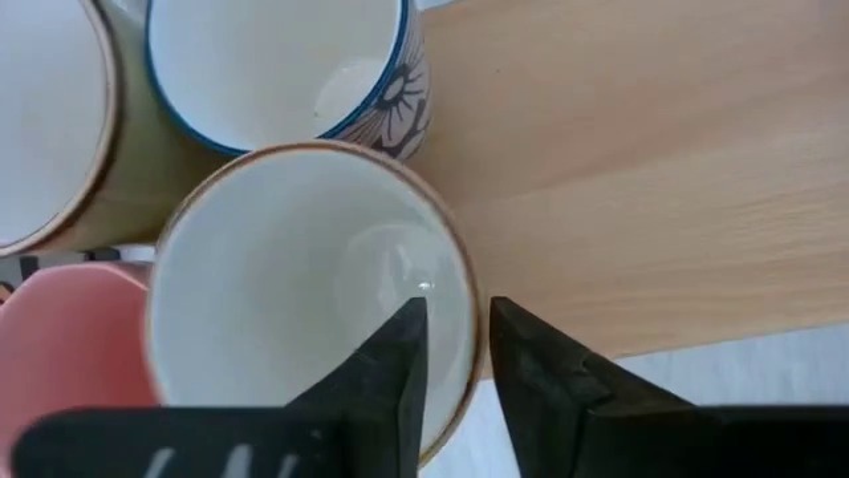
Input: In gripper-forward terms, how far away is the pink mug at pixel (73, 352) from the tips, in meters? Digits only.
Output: 0.044
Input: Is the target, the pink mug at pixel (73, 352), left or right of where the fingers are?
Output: left
